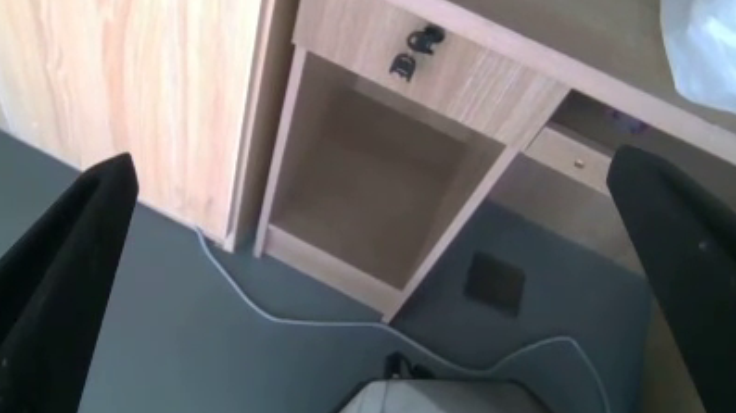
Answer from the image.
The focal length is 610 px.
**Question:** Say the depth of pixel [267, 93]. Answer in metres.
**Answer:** 0.736 m

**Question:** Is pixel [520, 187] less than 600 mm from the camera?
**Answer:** nope

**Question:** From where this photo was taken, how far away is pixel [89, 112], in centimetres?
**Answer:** 83.8 cm

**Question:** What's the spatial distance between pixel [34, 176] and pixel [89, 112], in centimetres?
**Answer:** 25.5 cm

